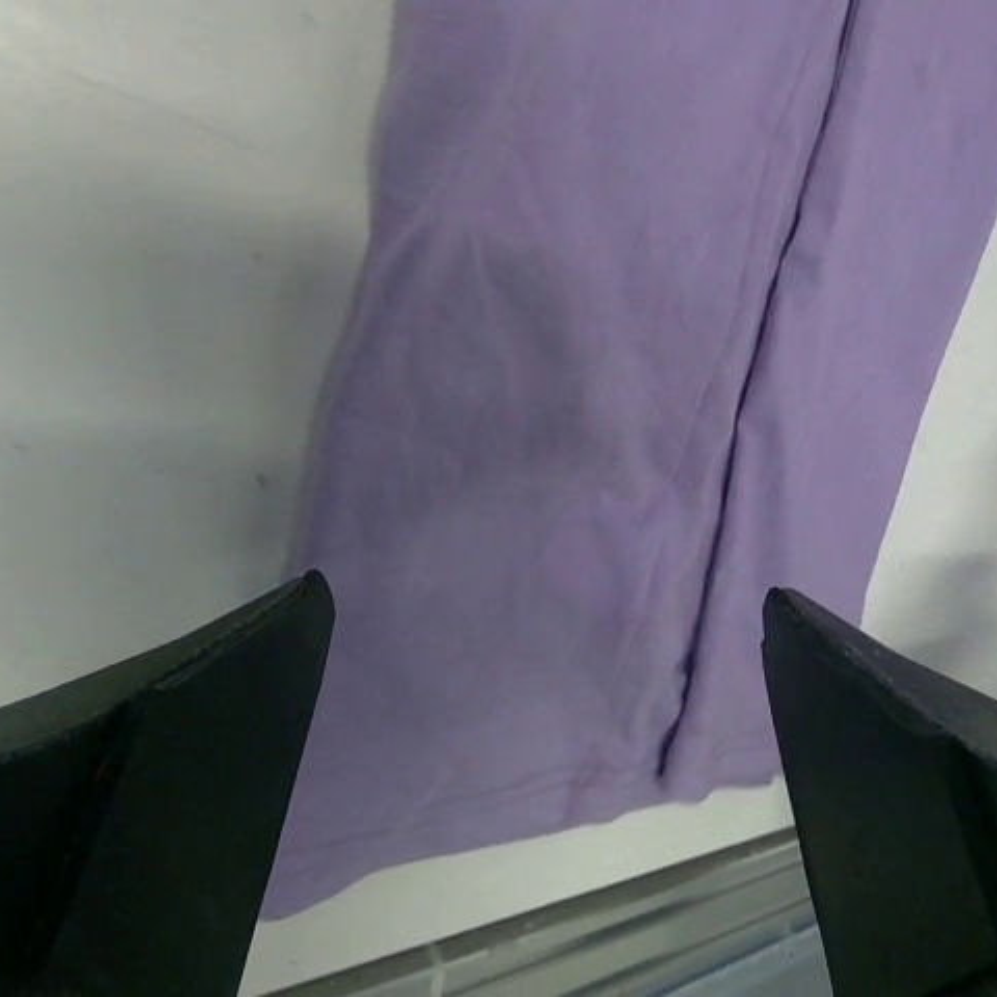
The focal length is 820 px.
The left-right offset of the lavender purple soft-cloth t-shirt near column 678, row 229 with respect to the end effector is 0.033m to the right.
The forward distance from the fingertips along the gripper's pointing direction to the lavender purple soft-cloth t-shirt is 0.123m.
